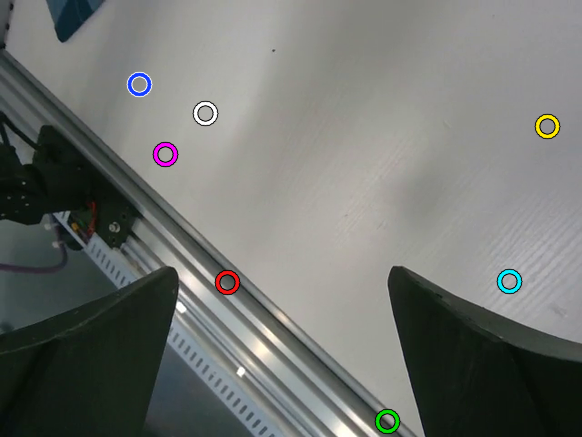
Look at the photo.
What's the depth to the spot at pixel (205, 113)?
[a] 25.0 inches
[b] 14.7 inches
b
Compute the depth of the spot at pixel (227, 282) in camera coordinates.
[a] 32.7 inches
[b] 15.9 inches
b
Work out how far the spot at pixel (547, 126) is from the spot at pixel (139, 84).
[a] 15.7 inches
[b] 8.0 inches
a
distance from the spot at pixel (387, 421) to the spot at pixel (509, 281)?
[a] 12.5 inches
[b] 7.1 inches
b
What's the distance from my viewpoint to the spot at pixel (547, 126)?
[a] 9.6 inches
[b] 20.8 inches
a
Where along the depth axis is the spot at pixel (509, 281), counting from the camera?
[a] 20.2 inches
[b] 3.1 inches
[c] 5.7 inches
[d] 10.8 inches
d
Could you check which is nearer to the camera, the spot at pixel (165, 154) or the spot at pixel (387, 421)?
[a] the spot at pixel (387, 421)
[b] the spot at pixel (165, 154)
a
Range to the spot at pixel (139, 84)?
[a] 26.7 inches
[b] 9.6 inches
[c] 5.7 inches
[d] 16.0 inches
d
